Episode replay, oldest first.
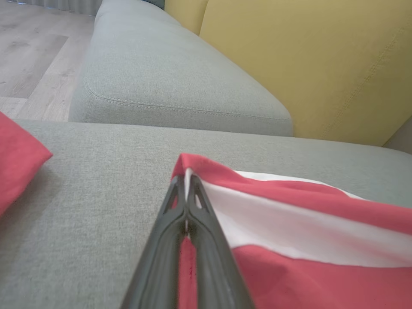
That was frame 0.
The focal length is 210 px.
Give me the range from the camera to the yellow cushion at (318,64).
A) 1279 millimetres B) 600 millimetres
B) 600 millimetres
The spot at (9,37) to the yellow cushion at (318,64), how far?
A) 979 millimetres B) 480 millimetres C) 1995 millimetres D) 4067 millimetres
C) 1995 millimetres
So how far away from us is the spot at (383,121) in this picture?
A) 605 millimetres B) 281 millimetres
A) 605 millimetres
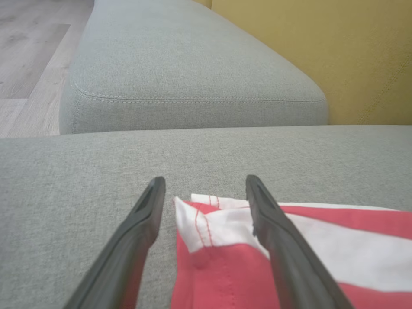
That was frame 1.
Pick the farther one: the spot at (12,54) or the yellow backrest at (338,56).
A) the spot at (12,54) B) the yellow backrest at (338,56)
A) the spot at (12,54)
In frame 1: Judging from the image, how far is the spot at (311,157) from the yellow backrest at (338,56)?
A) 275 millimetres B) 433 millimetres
B) 433 millimetres
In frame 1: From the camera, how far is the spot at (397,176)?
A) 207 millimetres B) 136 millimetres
A) 207 millimetres
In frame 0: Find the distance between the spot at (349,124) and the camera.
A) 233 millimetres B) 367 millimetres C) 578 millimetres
C) 578 millimetres
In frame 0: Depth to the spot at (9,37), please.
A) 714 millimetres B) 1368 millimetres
B) 1368 millimetres
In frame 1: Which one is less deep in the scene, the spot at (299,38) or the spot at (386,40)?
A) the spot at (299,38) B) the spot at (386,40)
B) the spot at (386,40)
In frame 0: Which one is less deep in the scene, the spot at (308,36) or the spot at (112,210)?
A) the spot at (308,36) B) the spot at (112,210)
B) the spot at (112,210)
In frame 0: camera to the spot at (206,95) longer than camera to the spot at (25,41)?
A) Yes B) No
B) No
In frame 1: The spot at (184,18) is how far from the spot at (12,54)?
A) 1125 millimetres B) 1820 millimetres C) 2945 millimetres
A) 1125 millimetres
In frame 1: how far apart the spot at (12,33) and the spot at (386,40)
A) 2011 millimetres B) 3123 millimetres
A) 2011 millimetres
